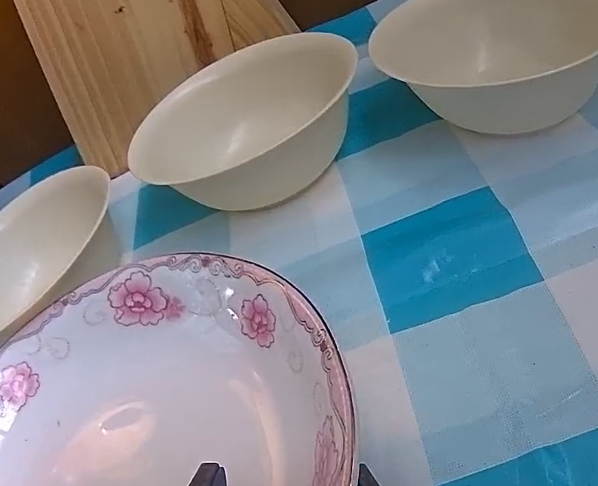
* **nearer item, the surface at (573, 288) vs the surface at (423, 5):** the surface at (573, 288)
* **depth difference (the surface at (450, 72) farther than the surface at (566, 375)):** 115 mm
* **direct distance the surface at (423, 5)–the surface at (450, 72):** 38 mm
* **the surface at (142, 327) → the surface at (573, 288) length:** 150 mm
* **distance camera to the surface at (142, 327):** 207 mm
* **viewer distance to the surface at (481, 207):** 224 mm
